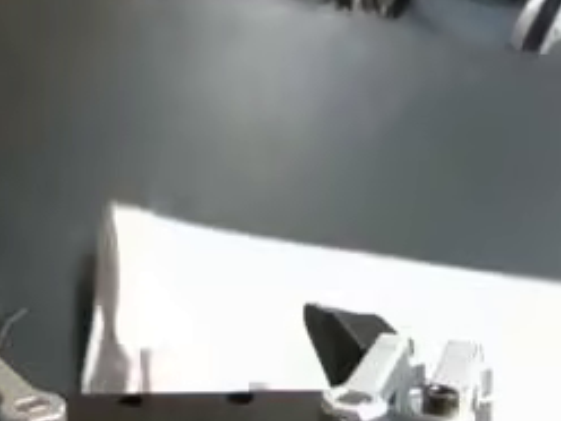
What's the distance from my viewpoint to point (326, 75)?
48.8 centimetres

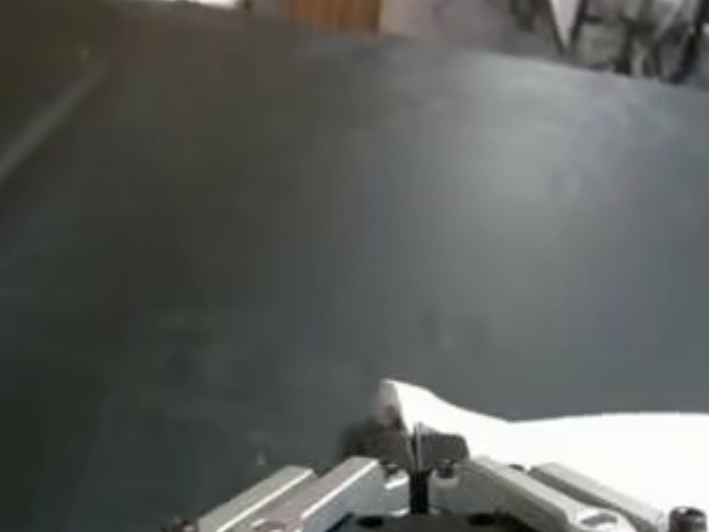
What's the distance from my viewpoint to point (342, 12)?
100.9 centimetres

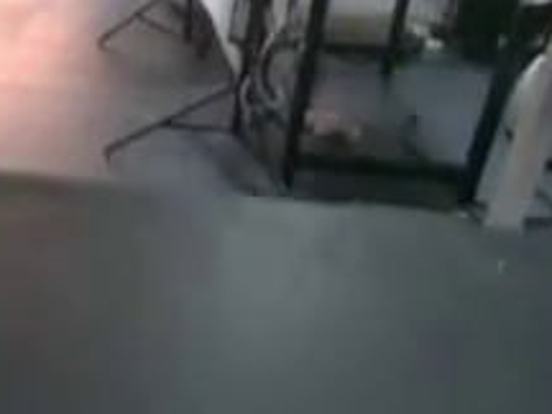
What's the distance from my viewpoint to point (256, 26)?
225.9 centimetres

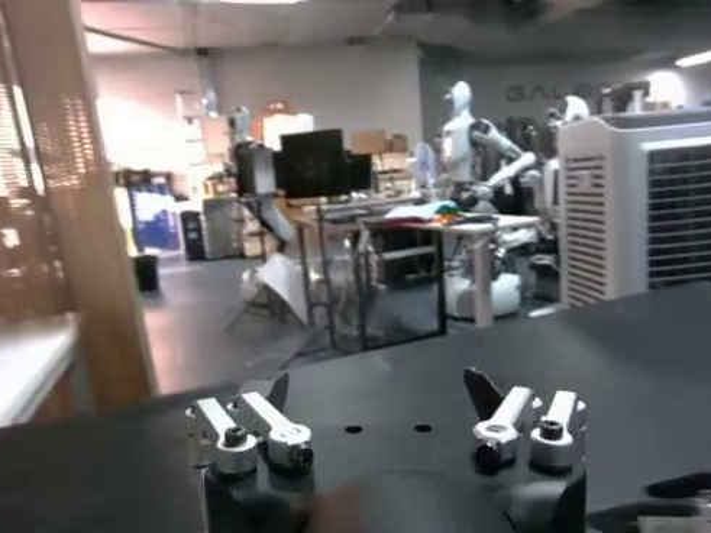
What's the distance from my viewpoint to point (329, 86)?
638.6 centimetres

